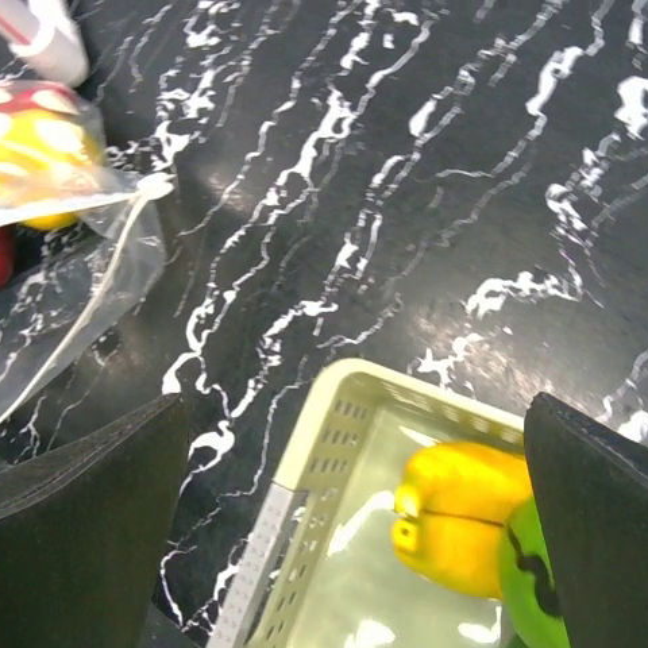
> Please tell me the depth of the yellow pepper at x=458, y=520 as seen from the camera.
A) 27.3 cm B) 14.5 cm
A) 27.3 cm
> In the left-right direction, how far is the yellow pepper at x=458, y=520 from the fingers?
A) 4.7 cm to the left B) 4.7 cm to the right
B) 4.7 cm to the right
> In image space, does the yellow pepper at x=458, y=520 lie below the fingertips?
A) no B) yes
B) yes
